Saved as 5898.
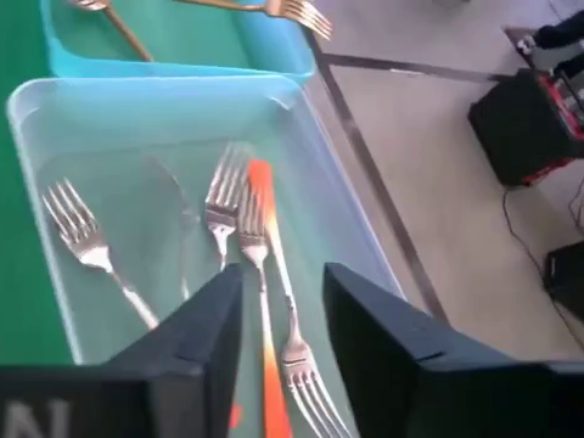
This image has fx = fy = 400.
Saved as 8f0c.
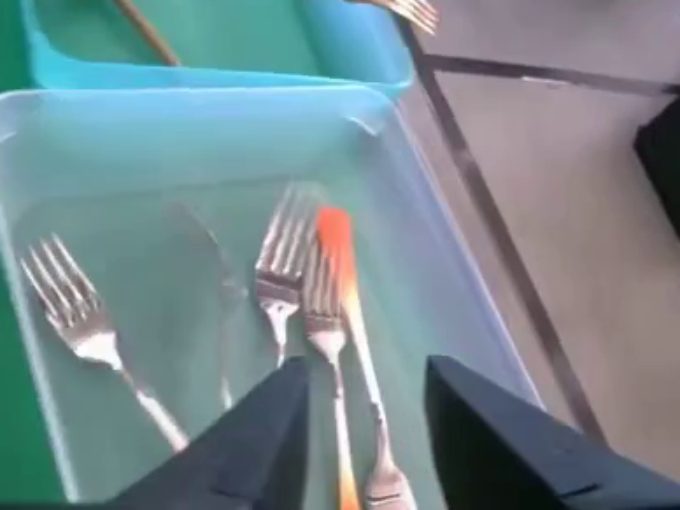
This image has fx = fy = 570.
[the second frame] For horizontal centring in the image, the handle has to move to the right.
